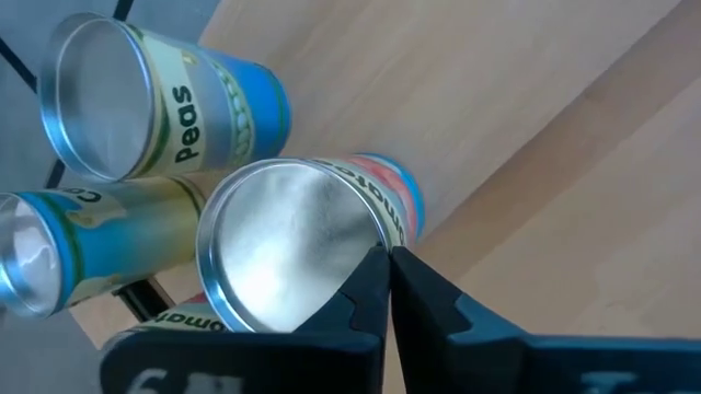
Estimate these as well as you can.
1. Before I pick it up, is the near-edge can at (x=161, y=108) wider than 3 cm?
yes
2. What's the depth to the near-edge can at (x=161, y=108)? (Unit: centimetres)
13.6
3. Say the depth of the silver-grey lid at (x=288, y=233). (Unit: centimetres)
13.0
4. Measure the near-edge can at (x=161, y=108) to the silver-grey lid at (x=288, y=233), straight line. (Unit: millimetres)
70
